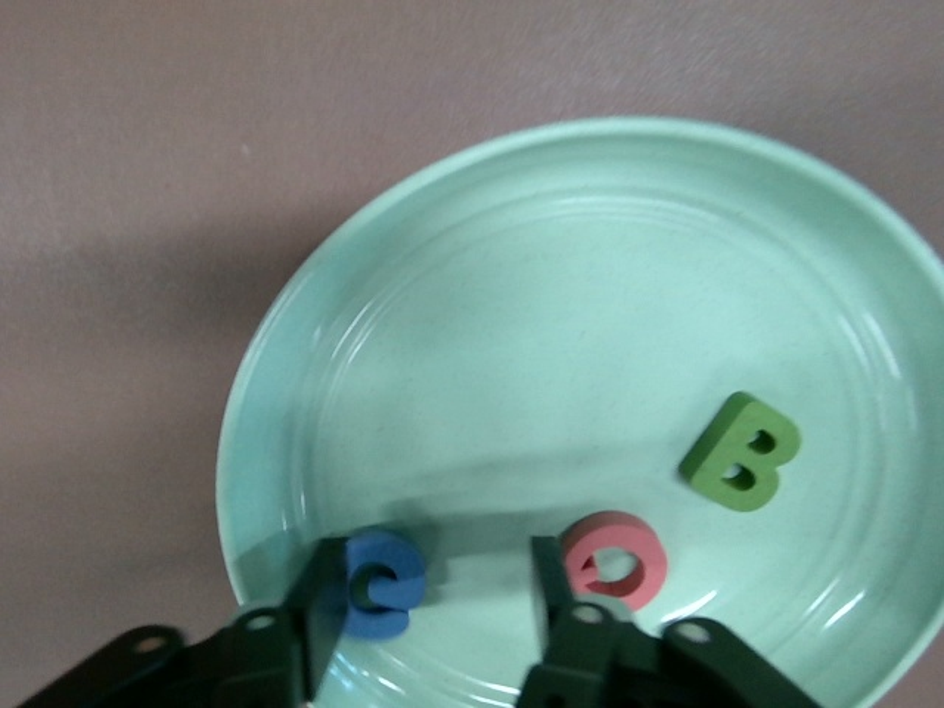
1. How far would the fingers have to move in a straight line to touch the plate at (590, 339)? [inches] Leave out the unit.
3.0
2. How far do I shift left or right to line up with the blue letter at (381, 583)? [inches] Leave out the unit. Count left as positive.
0.7
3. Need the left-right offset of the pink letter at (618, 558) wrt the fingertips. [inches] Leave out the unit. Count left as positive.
-2.2
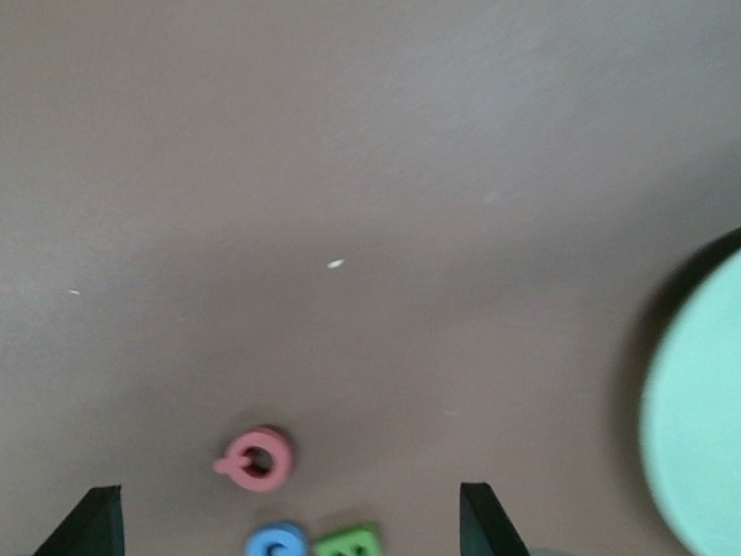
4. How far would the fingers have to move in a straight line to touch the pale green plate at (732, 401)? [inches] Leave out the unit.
9.5
